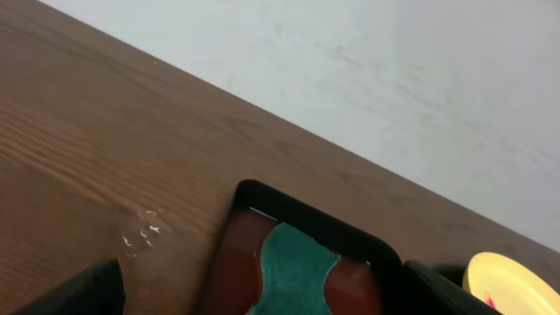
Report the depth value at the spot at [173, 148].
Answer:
398 mm.
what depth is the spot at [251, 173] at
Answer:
432 mm.
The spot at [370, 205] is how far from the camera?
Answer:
506 mm.
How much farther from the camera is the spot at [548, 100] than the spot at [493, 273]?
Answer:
119 mm.
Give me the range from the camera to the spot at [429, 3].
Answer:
514 mm.
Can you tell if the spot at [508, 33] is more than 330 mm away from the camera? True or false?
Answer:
True.
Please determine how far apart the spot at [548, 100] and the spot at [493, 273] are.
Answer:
312 mm.
